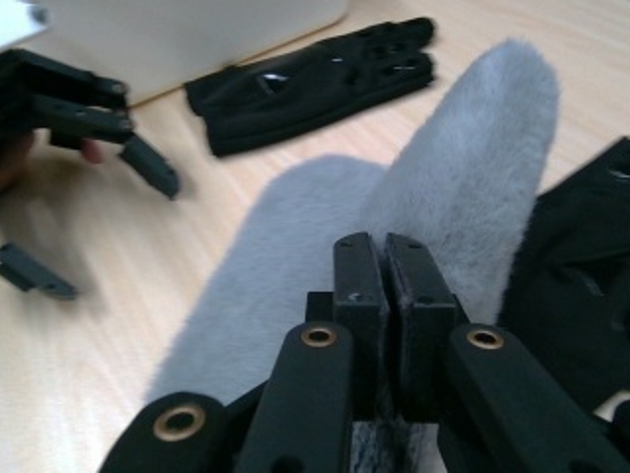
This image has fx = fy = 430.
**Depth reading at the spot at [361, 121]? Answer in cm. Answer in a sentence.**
It's roughly 30.6 cm from the lens.

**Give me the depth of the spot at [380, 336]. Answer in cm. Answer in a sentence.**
I'd estimate 7.5 cm.

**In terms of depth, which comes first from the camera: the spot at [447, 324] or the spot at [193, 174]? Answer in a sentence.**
Pretty sure it's the spot at [447, 324].

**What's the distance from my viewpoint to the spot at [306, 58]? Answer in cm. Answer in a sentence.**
That's 34.0 cm.

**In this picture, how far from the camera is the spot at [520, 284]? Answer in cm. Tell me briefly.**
Looks like 20.1 cm.

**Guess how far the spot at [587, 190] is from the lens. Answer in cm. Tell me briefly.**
Approximately 23.7 cm.

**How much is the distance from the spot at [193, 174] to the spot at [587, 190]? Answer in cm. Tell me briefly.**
Around 24.2 cm.

